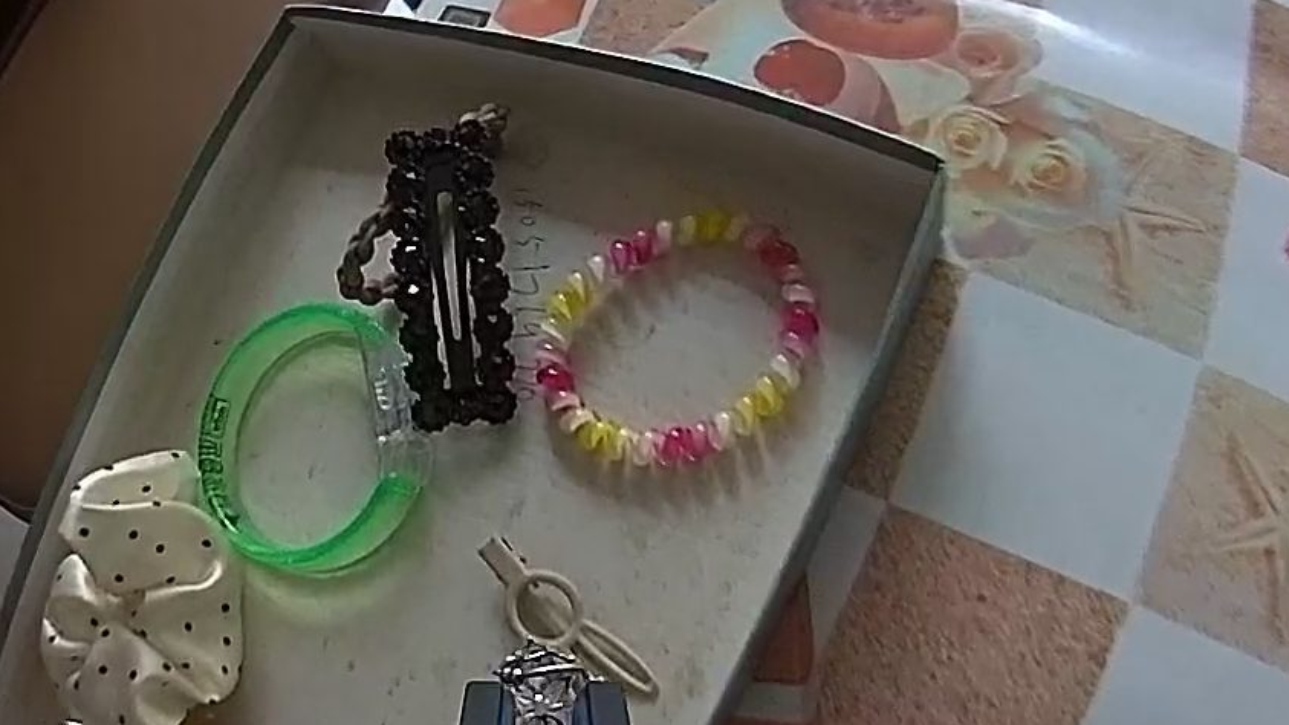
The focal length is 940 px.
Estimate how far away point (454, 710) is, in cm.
24.1
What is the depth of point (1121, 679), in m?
0.187
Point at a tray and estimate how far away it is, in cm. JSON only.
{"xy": [360, 659], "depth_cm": 25.4}
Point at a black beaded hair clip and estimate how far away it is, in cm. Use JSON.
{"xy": [436, 210], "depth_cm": 23.6}
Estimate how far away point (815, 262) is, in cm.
22.6
